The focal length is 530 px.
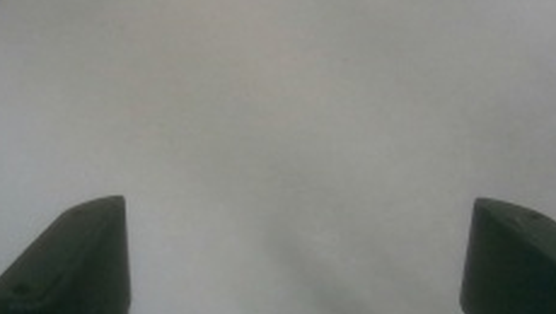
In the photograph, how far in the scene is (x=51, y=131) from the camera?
18.4 cm

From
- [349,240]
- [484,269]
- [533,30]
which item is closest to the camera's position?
[484,269]

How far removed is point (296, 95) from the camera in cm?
18.4

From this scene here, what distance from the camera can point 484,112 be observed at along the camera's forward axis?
0.178m

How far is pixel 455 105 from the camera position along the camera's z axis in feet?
0.588

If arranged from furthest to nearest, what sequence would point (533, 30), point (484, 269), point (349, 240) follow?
1. point (533, 30)
2. point (349, 240)
3. point (484, 269)

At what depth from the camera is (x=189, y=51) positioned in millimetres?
192

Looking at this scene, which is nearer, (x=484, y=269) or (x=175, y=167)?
(x=484, y=269)

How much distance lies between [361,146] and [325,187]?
0.018m

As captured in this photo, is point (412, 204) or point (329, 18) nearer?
point (412, 204)

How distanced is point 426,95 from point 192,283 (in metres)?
0.100

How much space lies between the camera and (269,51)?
0.190 meters

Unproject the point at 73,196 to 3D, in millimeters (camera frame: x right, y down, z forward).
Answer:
(-70, 14, 176)

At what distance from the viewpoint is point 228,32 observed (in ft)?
0.635

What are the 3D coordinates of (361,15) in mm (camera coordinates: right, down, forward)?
(29, -50, 192)

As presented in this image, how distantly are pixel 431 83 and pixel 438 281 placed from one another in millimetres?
66

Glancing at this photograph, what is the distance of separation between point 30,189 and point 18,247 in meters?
0.020

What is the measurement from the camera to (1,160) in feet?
0.596

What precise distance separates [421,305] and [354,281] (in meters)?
0.021

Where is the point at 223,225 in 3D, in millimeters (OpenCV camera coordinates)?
(-18, 23, 170)

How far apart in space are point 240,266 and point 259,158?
3.7cm

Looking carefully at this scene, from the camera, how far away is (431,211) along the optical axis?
16.8cm

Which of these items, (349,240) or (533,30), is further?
(533,30)
